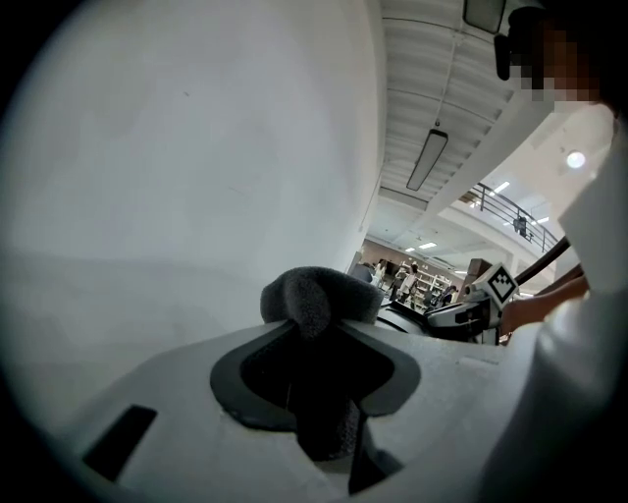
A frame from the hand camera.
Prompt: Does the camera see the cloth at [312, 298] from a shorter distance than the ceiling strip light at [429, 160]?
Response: yes

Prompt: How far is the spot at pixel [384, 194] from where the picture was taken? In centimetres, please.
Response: roughly 296.0 cm

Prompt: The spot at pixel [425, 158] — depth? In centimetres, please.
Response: roughly 123.1 cm

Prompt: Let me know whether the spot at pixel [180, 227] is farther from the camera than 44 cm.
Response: no

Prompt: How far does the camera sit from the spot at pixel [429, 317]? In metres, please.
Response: roughly 0.219 m

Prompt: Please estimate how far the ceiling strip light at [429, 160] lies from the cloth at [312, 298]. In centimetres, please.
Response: roughly 194.3 cm

